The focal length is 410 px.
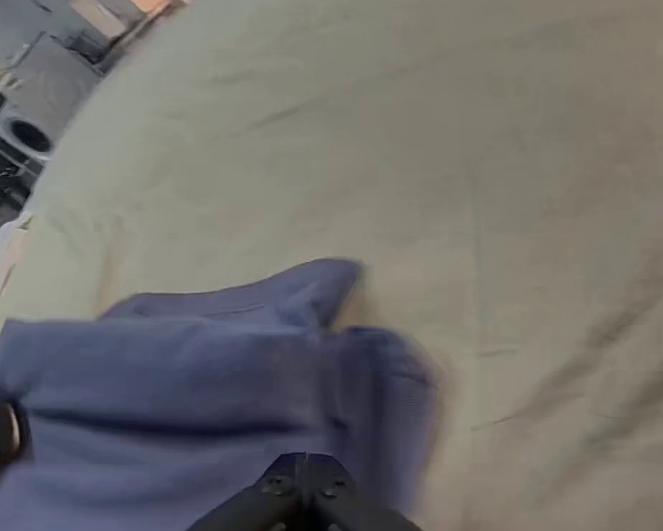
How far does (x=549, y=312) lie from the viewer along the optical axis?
12.9 cm

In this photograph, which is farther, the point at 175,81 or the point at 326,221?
the point at 175,81

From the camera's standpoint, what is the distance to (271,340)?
149 mm

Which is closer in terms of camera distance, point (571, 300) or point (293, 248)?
point (571, 300)

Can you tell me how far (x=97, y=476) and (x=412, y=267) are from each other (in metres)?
0.17

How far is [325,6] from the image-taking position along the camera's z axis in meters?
0.36

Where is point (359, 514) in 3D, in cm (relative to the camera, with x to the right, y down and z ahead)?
(0.6, 5.1, 7.4)

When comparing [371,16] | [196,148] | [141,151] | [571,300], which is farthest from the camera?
[141,151]

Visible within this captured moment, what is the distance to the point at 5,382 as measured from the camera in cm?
16.8

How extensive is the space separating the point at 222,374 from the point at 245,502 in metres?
0.07

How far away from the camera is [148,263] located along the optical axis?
289 millimetres

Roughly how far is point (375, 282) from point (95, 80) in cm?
293.6

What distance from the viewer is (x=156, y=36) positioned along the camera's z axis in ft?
2.91

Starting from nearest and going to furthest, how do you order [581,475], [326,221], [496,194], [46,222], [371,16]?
[581,475], [496,194], [326,221], [371,16], [46,222]

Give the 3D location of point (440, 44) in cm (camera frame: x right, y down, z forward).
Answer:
(7.0, -14.0, 23.0)

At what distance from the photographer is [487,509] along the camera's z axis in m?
0.11

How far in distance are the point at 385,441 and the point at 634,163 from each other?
145mm

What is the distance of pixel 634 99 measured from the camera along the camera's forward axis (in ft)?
0.47

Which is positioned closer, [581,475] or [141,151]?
[581,475]

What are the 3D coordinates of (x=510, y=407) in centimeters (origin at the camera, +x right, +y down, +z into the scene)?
(6.0, 4.6, 12.2)

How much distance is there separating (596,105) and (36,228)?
0.79 metres

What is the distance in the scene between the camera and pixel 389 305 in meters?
0.17
